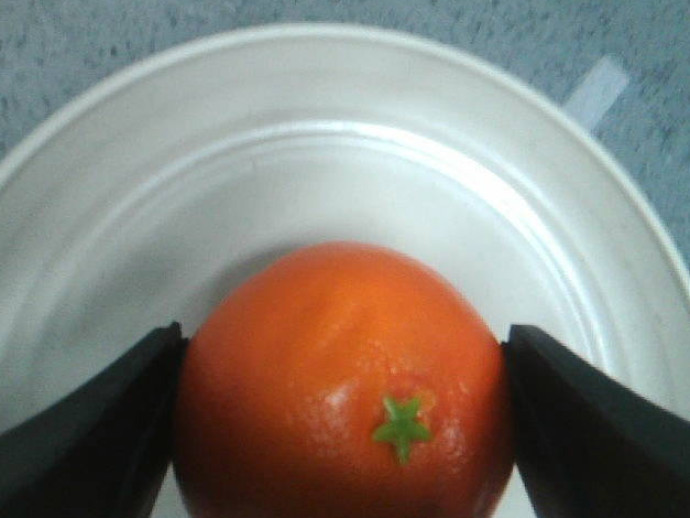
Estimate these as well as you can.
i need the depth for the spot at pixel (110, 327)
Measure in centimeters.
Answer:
Its depth is about 13.7 cm.
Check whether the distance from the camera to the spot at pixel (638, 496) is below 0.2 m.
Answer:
Yes
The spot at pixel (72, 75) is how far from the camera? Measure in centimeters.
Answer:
Depth: 14.9 cm.
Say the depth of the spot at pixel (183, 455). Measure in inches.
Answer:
Approximately 3.9 in.
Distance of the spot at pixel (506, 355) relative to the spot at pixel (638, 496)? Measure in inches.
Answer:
I get 1.6 in.
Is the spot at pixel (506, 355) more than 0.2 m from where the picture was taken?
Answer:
No
